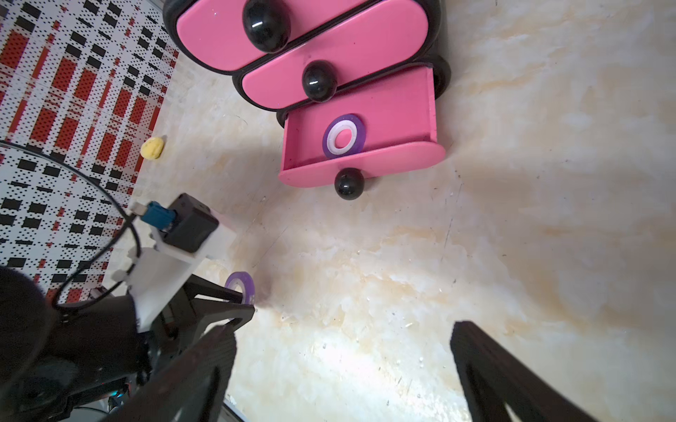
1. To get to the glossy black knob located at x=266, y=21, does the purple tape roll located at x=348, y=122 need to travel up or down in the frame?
up
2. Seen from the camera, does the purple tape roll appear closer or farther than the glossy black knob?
farther
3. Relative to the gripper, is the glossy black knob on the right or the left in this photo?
left
